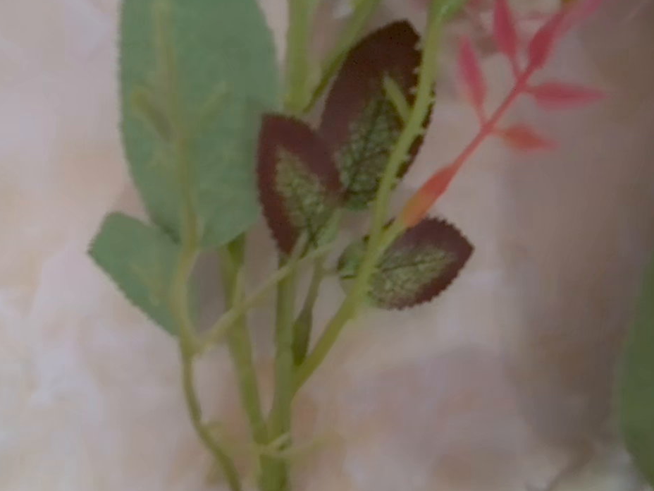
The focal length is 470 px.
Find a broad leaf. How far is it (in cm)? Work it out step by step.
Pixel: (359, 123)
Opposite edges: (328, 94), (403, 125)
Size in the image = sqrt((403 - 328)^2 + (125 - 94)^2) = 81 px
Physical size: about 1.6 cm
Depth = focal length * physical size / size in the image = 470 * 1.6 / 81 = 9.3 cm
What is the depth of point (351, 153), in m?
0.096
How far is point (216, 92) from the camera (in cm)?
7.8
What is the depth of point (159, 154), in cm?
8.5
